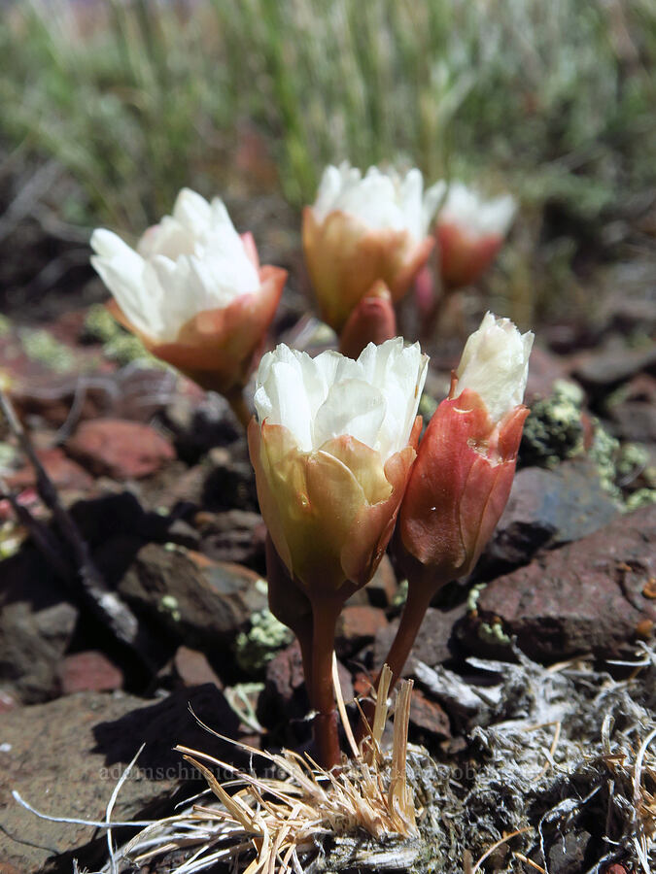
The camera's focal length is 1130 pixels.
Query: Roughly how long would you say the red-tinged bud @ (467, 456) is? Use mm.
Result: 25 mm
Query: How far is the rock @ (191, 594) from me, looking through this camera? Use mm.
Result: 146 mm
Query: Determine whether the bitterroot flower @ (192, 291) is narrower than 40 mm. Reply YES or NO.
Result: YES
